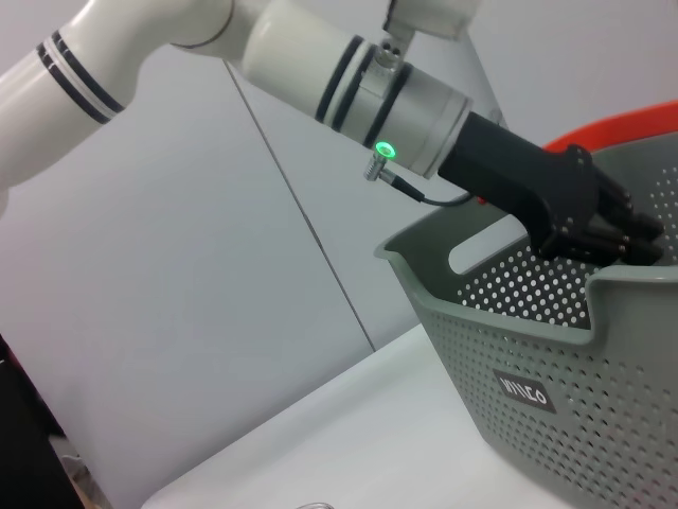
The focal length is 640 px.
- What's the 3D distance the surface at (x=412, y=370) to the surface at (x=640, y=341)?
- around 510 mm
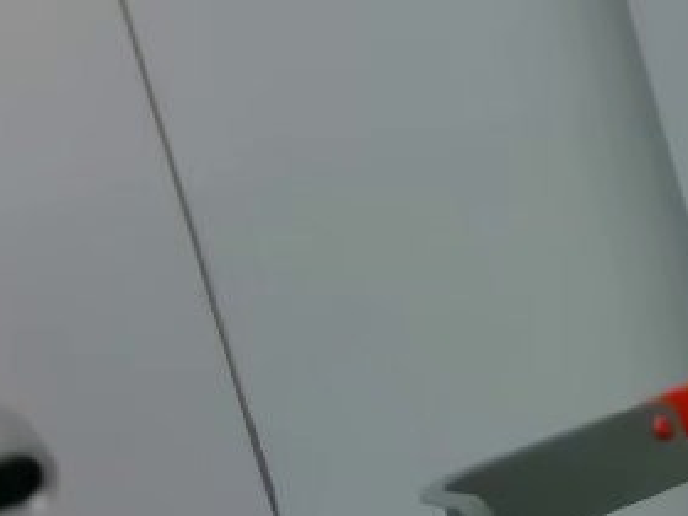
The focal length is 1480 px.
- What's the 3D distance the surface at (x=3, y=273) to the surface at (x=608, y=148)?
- around 401 mm
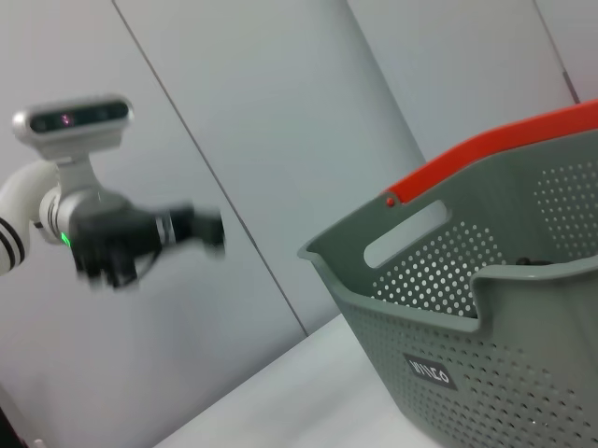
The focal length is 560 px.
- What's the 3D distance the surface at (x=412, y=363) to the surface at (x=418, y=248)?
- around 210 mm
